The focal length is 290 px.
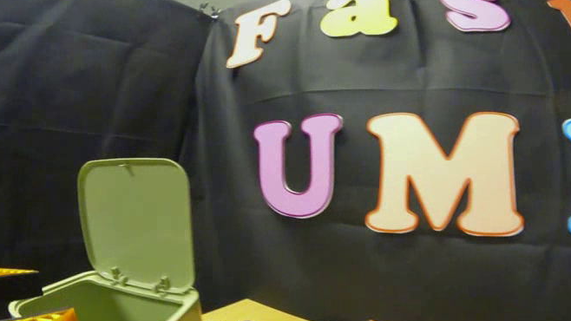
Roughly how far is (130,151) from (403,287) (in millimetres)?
961

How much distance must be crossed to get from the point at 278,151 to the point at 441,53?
20.82 inches

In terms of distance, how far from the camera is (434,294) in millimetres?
469

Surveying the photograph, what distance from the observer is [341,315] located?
22.84 inches

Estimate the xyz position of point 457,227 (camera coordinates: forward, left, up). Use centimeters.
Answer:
(47.7, -34.1, -13.1)

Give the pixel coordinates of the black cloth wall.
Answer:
[27,99]

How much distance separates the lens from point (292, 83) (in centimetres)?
84.0

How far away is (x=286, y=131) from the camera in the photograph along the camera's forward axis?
77.1 centimetres

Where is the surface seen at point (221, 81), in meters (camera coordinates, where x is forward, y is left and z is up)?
(1.045, 0.237, 0.350)

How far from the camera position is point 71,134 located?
0.795 m

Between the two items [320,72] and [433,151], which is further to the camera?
[320,72]

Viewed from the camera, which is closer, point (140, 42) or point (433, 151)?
point (433, 151)

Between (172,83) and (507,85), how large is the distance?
1.123 m

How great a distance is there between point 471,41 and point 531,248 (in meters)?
0.579

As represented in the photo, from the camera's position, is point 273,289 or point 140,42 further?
point 140,42

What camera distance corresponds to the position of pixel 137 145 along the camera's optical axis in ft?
3.071

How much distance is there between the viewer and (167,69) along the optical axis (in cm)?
107.8

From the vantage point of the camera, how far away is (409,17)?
27.71 inches
